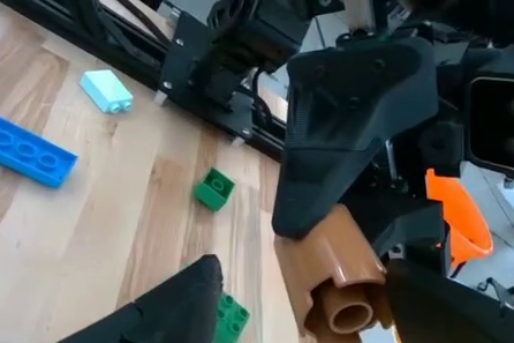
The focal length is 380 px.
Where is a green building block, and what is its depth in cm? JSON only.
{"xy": [214, 188], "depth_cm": 37.4}
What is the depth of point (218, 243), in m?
0.366
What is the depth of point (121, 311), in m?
0.071
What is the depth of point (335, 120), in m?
0.145
